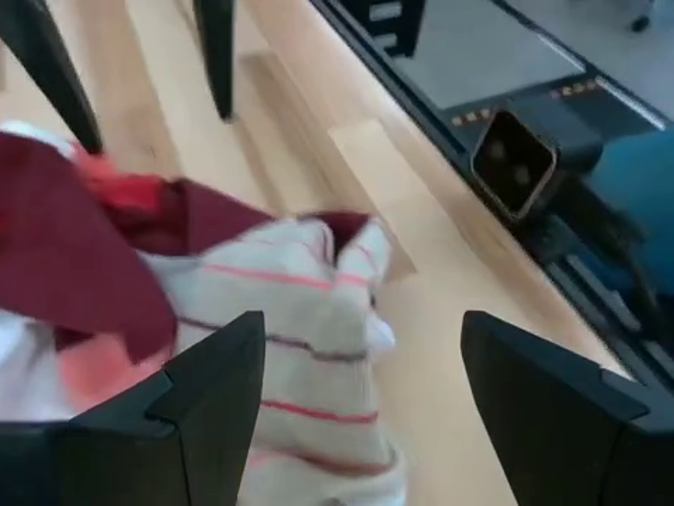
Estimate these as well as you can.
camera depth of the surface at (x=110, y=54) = 32 centimetres
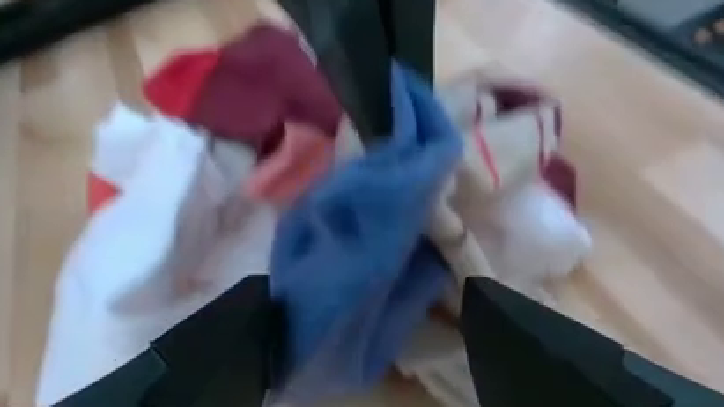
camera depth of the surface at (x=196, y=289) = 22 centimetres
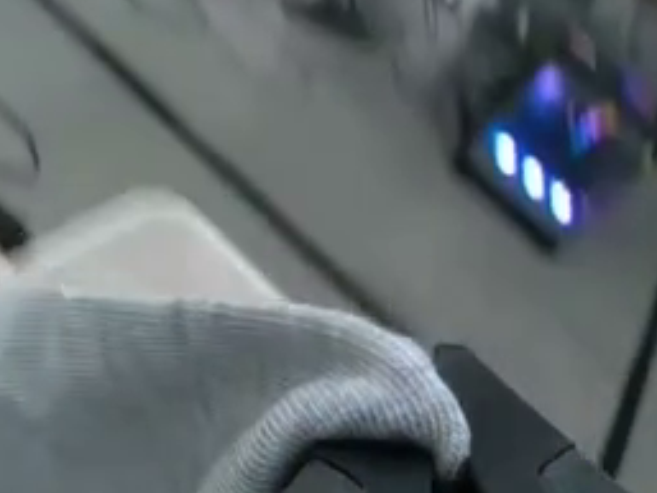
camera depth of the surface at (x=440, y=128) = 306 centimetres
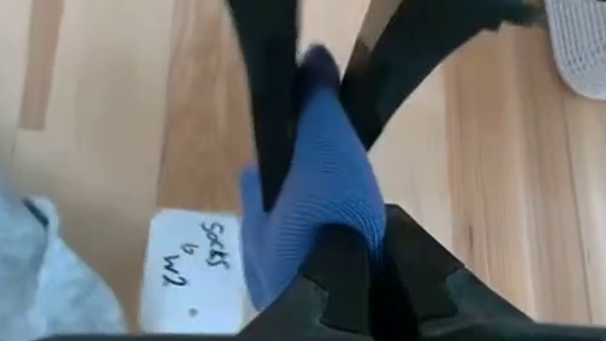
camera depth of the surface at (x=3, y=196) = 17 centimetres
